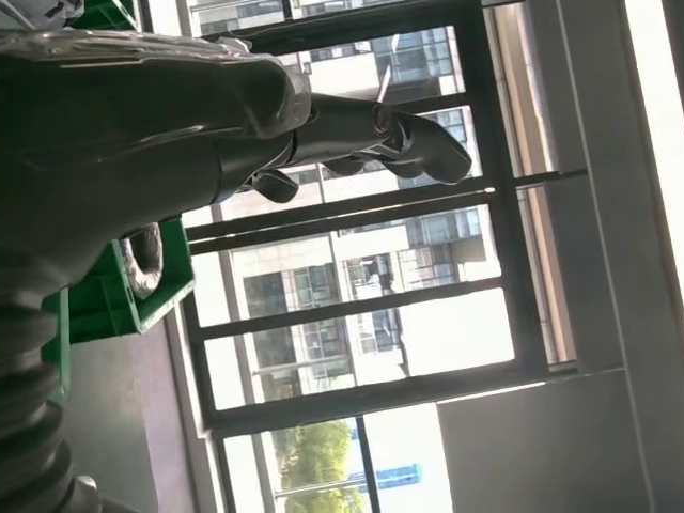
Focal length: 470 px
**Question:** Q: distance between the surface at column 387, row 234 and the surface at column 577, row 275?
1. 1.4 m
2. 2.0 m
3. 1.0 m
**Answer:** 3

**Question:** If you stretched a string from the surface at column 361, row 315 straight to the surface at column 549, row 362, how long would it be?
1. 0.6 m
2. 1.0 m
**Answer:** 2

**Question:** Estimate how far the surface at column 362, row 298 lies from the surface at column 413, row 206 in the physical scene.
1. 0.3 m
2. 1.0 m
3. 0.6 m
**Answer:** 3

**Question:** Can you tell how far the surface at column 577, row 275 is from the camera?
1. 15.3 m
2. 8.0 m
3. 4.2 m
4. 2.2 m
**Answer:** 4

